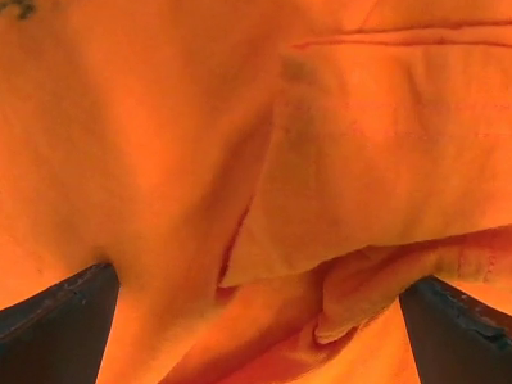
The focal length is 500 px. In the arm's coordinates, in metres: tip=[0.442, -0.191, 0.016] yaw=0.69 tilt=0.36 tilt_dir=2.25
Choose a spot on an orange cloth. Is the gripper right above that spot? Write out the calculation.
Orange cloth: pixel (420, 87)
Going straight down, the gripper lands at: (257, 278)
Error right in the picture ≈ 0.037 m
Error up in the picture ≈ 0.059 m
Picture right, in the arm's axes = (cos(yaw), sin(yaw)) = (cos(0.69), sin(0.69)) = (0.771, 0.637)
Picture up, in the arm's axes = (-sin(yaw), cos(yaw)) = (-0.637, 0.771)
Move = error right × picture right + error up × picture up = 0.037 × (0.771, 0.637) + 0.059 × (-0.637, 0.771) = (-0.009, 0.069) m
Target = tip + move = (0.442, -0.191) + (-0.009, 0.069) = (0.433, -0.122) m
Length of the move = √((-0.009)² + 0.069²) = 0.070 m
Lined up (within 0.02 m)? 0.070 ≥ 0.02, so no
